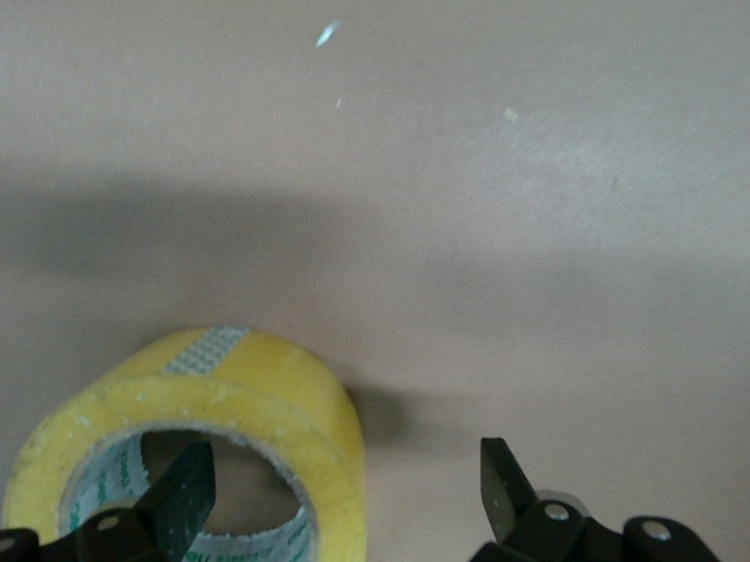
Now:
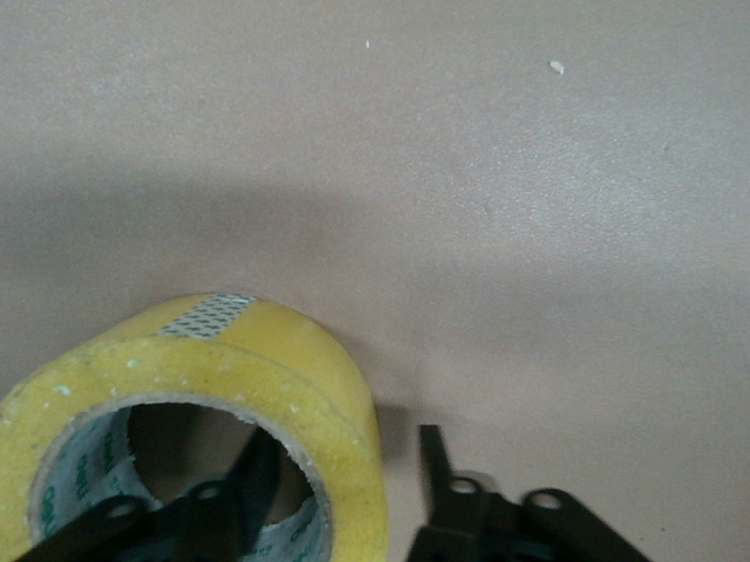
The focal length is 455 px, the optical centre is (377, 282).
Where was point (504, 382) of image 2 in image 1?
[476, 395]
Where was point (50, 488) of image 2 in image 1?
[76, 504]
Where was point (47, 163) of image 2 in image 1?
[63, 216]
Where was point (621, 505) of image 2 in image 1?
[589, 504]
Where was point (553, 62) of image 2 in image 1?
[506, 111]
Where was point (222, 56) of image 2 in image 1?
[211, 118]
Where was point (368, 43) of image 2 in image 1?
[339, 101]
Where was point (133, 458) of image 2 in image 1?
[146, 473]
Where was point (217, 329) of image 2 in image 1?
[212, 365]
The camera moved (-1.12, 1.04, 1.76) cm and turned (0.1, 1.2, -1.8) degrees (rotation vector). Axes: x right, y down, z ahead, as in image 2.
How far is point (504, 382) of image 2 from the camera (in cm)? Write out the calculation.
In image 1: (476, 395)
Lens distortion: small
Corrected for the turn = (476, 395) rotated by (-0.1, -1.2, 1.8) degrees = (463, 398)
Parallax in x = 463 - 504 = -41 px
Pixels from centre = 463 - 377 = 86 px
Depth = (focal length × move right - pixels from centre × move ahead) / parallax = (455 × (-1.12) - 86 × 1.76) / (-41) = (-509.6 - 151.36) / (-41) = -660.96 / (-41) = 16.1 cm
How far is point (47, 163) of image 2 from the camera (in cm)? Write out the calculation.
In image 1: (63, 216)
Lens distortion: small
Corrected for the turn = (63, 216) rotated by (-0.1, -1.2, 1.8) degrees = (51, 206)
Parallax in y = 206 - 163 = 43 px
Pixels from centre = 206 - 282 = -76 px
Depth = (focal length × move down - pixels from centre × move ahead) / parallax = (455 × 1.04 - (-76) × 1.76) / 43 = (473.2 - (-133.76)) / 43 = 606.96 / 43 = 14.1 cm
